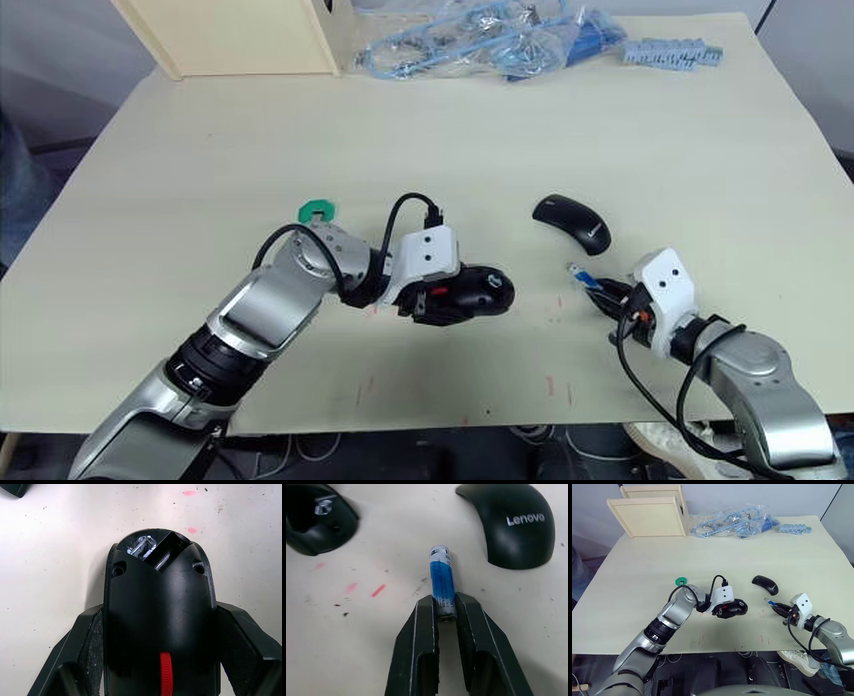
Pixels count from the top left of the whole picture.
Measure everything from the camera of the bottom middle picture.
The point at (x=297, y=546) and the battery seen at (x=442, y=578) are 118 mm apart.
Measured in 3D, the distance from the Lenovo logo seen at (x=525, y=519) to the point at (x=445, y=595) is 79 mm.
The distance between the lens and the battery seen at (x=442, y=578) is 102 mm.
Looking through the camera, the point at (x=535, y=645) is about 92 mm away.
